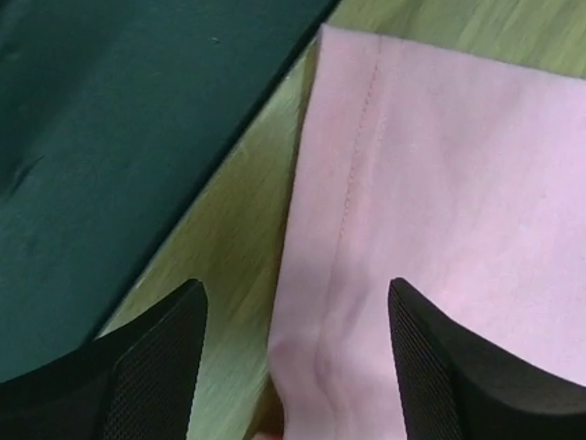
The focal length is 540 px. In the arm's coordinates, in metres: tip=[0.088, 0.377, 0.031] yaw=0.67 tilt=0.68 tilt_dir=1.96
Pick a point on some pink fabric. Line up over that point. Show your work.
Pink fabric: pixel (567, 213)
Going straight down, the gripper lands at: (286, 275)
Gap right in the image ≈ 0.093 m
Gap up in the image ≈ 0.014 m
Image right, in the arm's axes = (cos(yaw), sin(yaw)) = (cos(0.67), sin(0.67)) = (0.784, 0.621)
Image up, in the arm's axes = (-sin(yaw), cos(yaw)) = (-0.621, 0.784)
Move = gap right × image right + gap up × image up = 0.093 × (0.784, 0.621) + 0.014 × (-0.621, 0.784) = (0.064, 0.069) m
New position = tip + move = (0.088, 0.377) + (0.064, 0.069) = (0.152, 0.446) m
Distance to move = √(0.064² + 0.069²) = 0.094 m
Lined up to begin with (within 0.02 m)? 0.094 ≥ 0.02, so no
